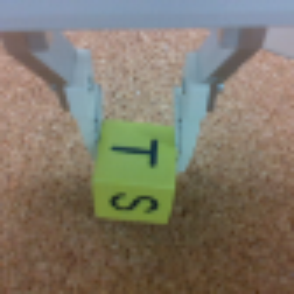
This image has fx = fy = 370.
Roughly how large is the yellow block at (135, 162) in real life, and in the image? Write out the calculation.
Actual size ≈ 4.9 cm
Edges: (130, 220), (139, 122)
Size in the image = √((139 − 130)² + (220 − 122)²) = 98 px
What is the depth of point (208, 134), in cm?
21.9
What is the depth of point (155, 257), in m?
0.174
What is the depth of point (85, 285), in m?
0.165
